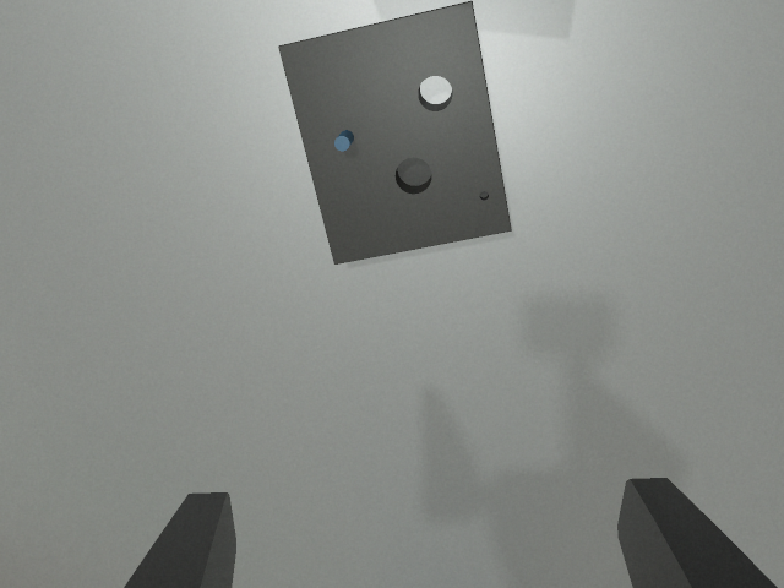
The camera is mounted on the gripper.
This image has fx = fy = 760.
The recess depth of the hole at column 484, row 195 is 5 mm.
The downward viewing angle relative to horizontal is 69 deg.
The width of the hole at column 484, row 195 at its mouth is 4 mm.
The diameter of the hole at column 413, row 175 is 17 mm.
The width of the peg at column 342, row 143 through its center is 7 mm.
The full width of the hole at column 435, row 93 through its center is 15 mm.
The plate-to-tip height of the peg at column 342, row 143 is 17 mm.
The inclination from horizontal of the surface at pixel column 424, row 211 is 0 deg.
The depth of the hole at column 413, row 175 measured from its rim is 17 mm.
